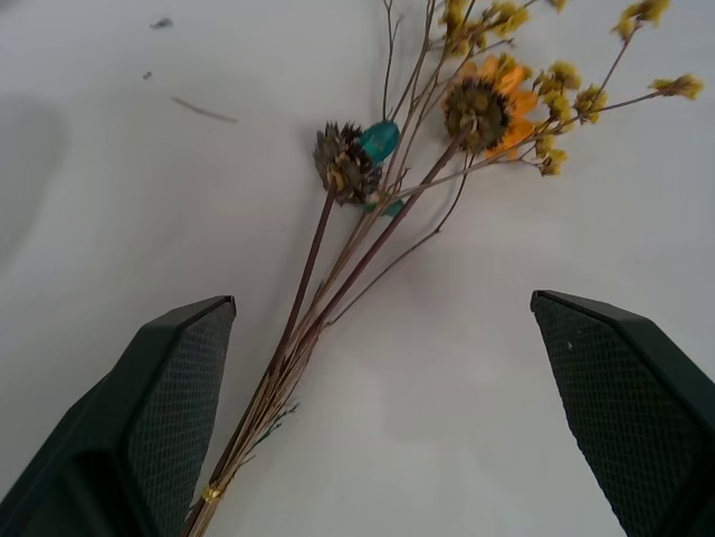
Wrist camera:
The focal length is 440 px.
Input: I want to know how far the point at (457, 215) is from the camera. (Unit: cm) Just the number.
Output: 17.2
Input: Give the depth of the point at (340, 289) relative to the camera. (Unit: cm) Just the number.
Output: 16.3
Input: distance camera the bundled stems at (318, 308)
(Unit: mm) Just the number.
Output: 161
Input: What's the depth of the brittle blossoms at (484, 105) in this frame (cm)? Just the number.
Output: 15.1
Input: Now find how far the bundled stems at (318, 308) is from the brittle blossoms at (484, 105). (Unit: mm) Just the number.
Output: 92
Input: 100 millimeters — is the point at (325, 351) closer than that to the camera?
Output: no
